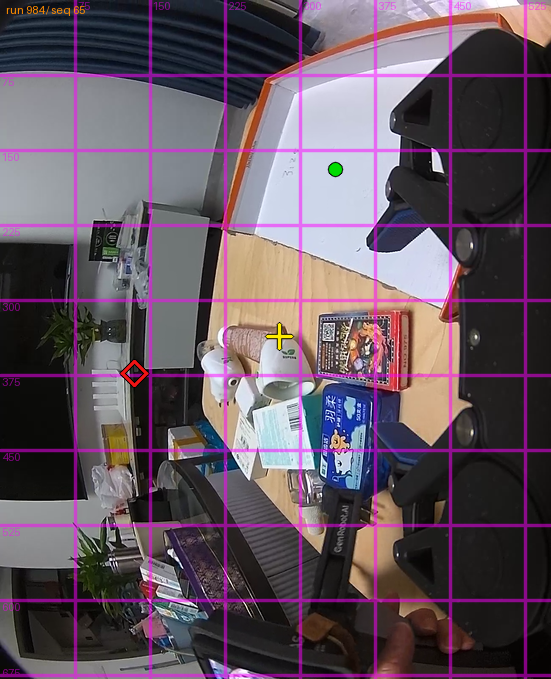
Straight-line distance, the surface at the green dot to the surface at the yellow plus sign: 0.183 m.
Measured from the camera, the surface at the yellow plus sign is 0.325 m away.
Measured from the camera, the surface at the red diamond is 1.226 m away.
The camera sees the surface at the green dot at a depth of 0.287 m.
